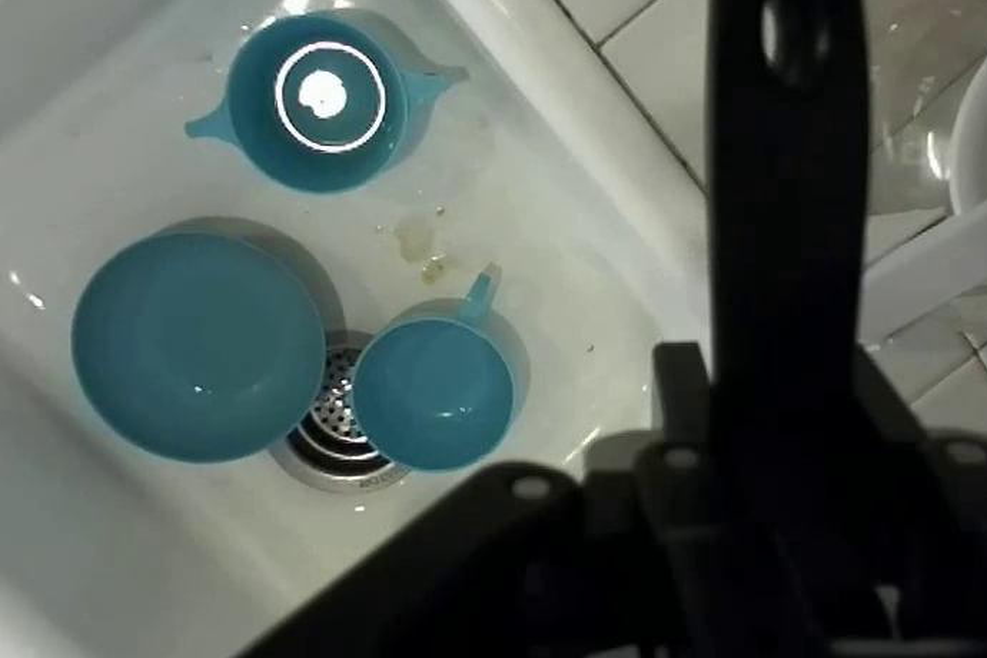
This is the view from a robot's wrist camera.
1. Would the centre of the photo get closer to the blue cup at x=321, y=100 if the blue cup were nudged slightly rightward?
Yes
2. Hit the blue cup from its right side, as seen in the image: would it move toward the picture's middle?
No
